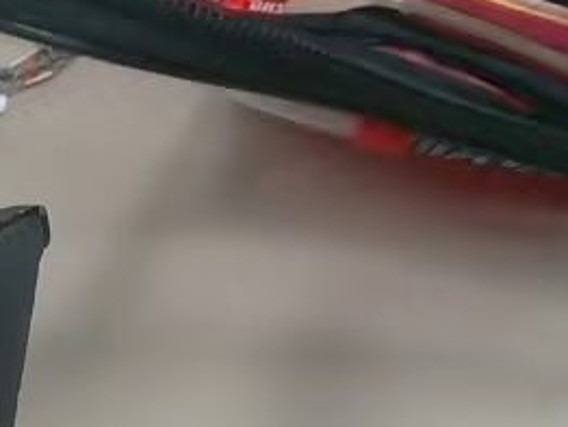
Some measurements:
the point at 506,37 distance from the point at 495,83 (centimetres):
1.8
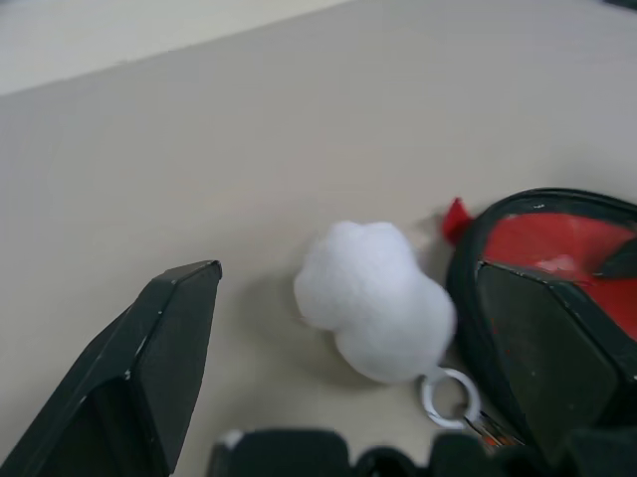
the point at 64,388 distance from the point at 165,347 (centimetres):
1.6
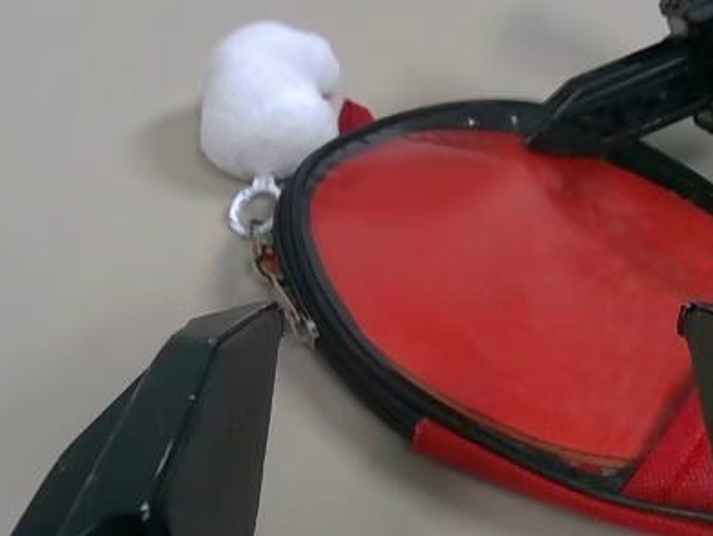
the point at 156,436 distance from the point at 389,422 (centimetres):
13.0
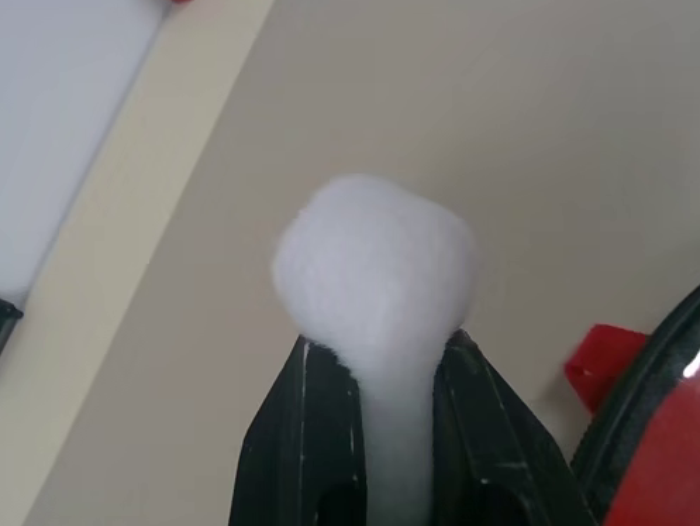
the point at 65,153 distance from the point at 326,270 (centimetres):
50.7
